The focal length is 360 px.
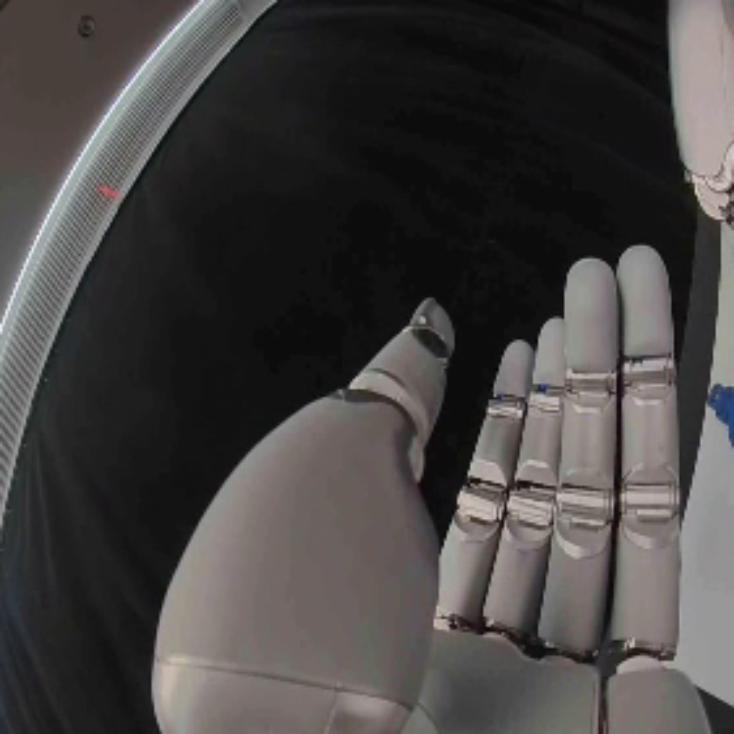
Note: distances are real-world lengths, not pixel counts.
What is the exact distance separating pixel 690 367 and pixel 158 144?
4.970 feet

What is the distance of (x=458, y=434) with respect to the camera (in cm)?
57.9

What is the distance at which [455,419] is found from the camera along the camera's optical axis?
0.587m

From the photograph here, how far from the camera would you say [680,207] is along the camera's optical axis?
503 mm

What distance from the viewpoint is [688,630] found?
5.32 inches

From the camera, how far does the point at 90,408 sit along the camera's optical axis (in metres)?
0.836

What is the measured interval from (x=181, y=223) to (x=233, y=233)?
0.224 meters

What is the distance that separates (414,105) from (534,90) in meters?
0.273

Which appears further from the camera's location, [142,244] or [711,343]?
[142,244]

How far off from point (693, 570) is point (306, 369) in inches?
24.02

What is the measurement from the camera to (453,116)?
2.339ft

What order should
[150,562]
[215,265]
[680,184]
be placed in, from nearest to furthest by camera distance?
[680,184]
[150,562]
[215,265]

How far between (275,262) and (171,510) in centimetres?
47.0

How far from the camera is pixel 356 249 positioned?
0.697 metres

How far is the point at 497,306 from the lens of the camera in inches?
22.98

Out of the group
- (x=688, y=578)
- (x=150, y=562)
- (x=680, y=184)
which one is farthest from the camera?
(x=150, y=562)

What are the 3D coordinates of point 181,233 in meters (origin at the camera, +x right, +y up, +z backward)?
(-0.505, 0.297, -0.897)

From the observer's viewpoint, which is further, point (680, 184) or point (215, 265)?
point (215, 265)

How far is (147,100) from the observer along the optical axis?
1.043 m

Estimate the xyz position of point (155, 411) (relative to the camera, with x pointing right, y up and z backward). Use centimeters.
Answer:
(-48.8, -6.9, -75.0)

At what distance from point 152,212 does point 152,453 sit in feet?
2.039

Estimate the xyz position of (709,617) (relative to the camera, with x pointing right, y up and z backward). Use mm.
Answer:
(196, -111, -122)

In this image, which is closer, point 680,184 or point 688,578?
point 688,578
